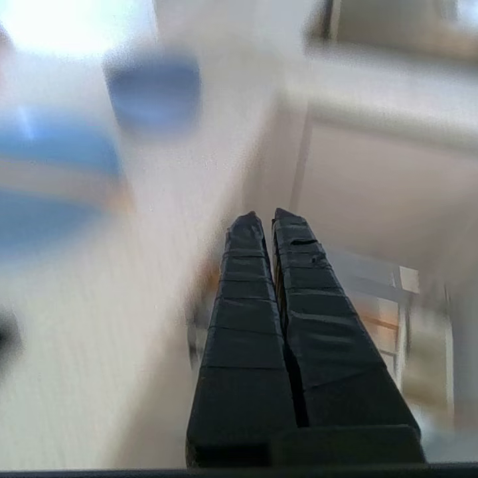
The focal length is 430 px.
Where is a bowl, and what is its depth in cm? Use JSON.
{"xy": [155, 89], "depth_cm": 45.6}
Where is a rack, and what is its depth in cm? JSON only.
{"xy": [388, 312], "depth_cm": 65.8}
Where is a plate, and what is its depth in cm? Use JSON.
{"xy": [10, 193], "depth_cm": 40.9}
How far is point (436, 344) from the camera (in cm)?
64.8
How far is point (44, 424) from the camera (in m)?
0.280
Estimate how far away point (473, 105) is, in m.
0.549
